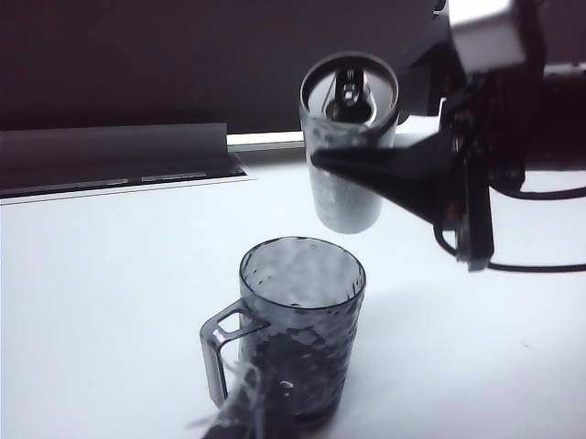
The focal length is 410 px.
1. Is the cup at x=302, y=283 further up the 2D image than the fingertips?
yes
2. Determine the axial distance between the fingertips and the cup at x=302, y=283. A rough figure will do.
around 7 inches
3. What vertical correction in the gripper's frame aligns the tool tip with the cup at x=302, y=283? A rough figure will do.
down by 4 inches
